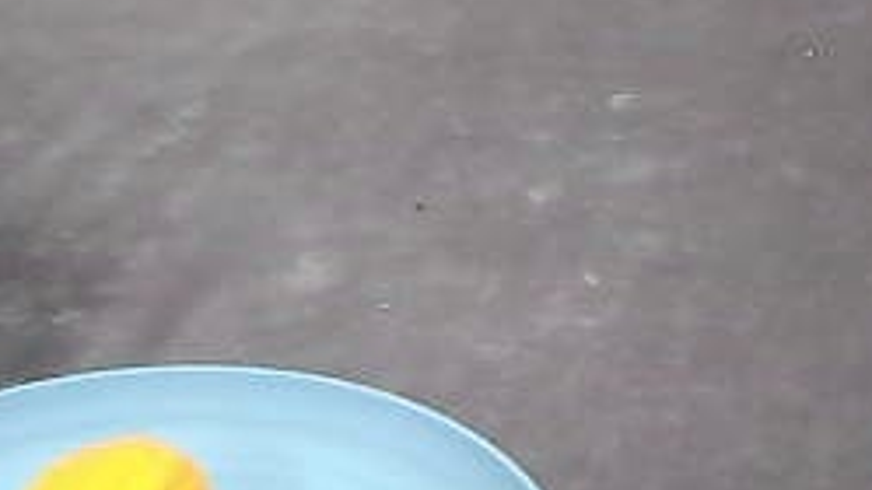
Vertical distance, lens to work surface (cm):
22
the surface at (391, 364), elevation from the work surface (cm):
0
